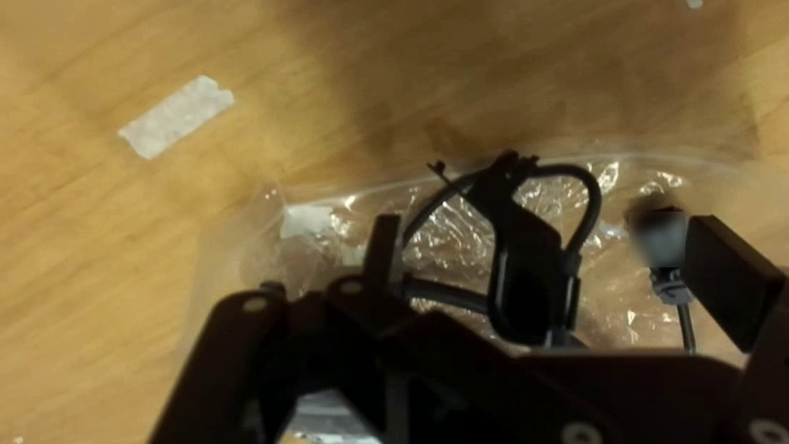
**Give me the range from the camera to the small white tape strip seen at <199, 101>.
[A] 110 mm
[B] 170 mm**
[B] 170 mm

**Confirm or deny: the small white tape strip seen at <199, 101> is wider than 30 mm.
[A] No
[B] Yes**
[A] No

